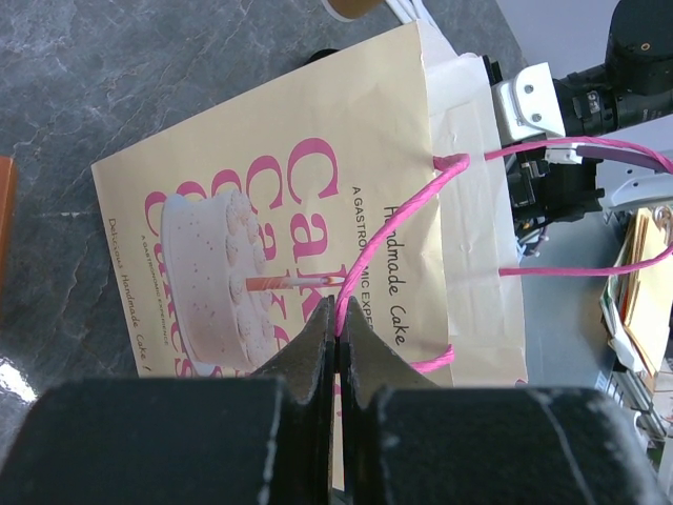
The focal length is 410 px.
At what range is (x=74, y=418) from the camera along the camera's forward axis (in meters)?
0.032

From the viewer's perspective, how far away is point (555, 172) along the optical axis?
0.584 metres

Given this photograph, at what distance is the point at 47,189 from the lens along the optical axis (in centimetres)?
32.6

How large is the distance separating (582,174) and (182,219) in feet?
1.737

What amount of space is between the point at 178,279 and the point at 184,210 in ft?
0.152

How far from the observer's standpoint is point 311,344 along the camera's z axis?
3.84 inches

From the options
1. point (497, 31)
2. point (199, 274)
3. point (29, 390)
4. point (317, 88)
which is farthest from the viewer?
point (497, 31)

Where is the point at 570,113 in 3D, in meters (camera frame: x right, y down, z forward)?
(0.185, -0.114, 0.331)

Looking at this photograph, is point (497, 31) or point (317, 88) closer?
point (317, 88)

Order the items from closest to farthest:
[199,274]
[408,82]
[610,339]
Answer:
1. [408,82]
2. [199,274]
3. [610,339]

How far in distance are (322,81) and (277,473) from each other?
0.588ft

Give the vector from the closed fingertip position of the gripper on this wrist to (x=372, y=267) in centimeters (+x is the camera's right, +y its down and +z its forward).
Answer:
(1.5, -1.3, 3.2)

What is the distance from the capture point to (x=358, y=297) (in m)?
0.186

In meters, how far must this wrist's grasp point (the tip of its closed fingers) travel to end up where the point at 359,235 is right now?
0.045

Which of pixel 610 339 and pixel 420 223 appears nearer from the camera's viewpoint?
pixel 420 223

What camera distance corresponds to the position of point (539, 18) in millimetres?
725

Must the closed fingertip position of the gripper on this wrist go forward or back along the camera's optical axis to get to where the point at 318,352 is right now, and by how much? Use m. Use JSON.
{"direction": "back", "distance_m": 0.056}

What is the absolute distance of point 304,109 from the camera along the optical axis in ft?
0.634

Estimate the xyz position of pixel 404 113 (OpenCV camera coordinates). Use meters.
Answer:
(0.025, -0.058, 0.169)

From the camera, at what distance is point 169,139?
254 millimetres

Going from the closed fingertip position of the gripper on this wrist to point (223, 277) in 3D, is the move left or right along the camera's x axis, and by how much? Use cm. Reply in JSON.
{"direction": "left", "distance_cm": 6.7}

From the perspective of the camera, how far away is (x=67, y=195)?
334 millimetres

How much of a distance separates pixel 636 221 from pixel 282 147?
955 mm

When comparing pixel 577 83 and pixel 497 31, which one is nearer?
pixel 577 83

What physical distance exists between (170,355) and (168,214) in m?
0.104

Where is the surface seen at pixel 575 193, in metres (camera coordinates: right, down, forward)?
(0.320, -0.084, 0.560)

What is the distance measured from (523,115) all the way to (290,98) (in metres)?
0.165
